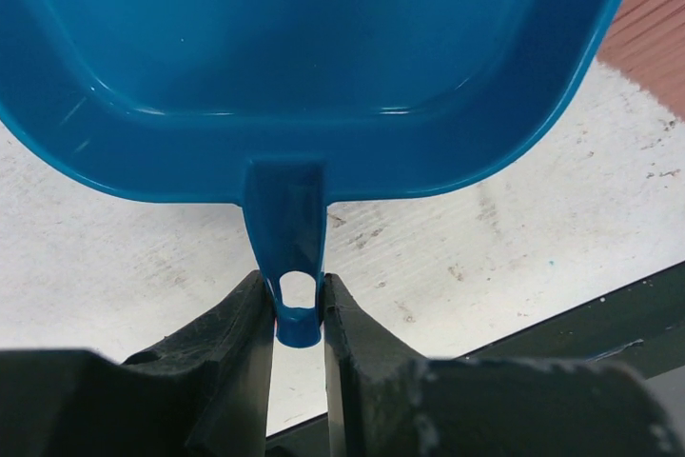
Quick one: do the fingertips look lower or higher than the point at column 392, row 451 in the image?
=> higher
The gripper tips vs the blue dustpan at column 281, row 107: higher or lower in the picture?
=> lower
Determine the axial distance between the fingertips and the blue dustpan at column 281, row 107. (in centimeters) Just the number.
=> 2.4
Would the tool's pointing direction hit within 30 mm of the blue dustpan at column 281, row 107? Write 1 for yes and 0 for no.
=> 0
